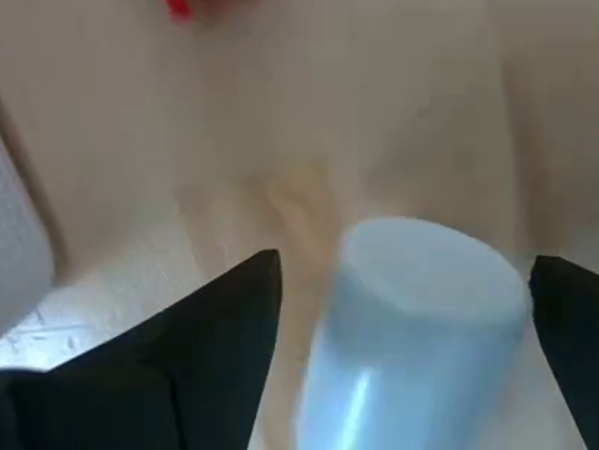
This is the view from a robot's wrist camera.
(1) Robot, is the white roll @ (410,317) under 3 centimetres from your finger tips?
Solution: yes
